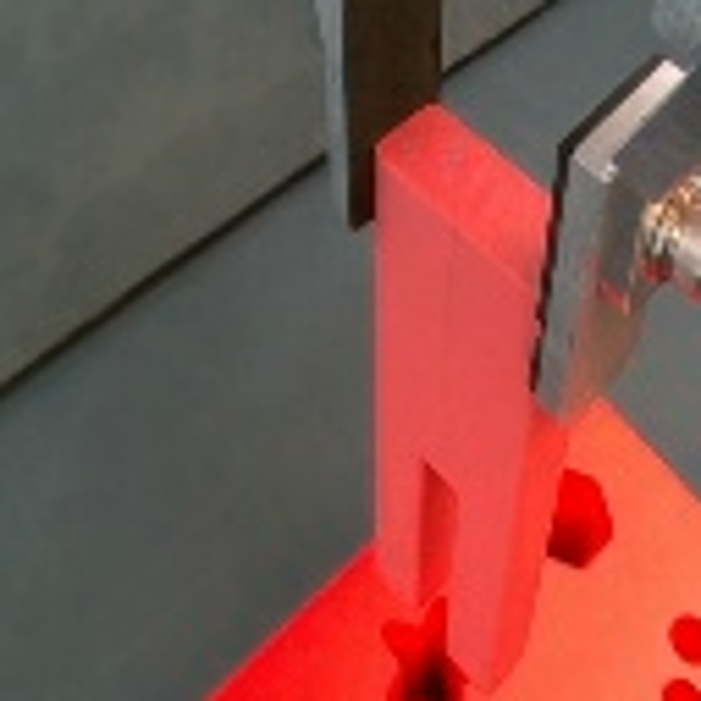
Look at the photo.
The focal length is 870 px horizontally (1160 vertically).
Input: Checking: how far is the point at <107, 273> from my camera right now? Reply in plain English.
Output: 43.3 cm, roughly.
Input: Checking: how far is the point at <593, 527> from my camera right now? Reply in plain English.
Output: 33.9 cm, roughly.
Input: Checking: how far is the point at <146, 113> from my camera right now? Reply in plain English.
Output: 44.1 cm, roughly.
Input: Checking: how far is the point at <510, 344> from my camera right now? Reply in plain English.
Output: 14.3 cm, roughly.
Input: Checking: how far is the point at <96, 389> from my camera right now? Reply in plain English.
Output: 41.9 cm, roughly.
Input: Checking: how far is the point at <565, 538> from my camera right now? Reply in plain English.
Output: 35.7 cm, roughly.
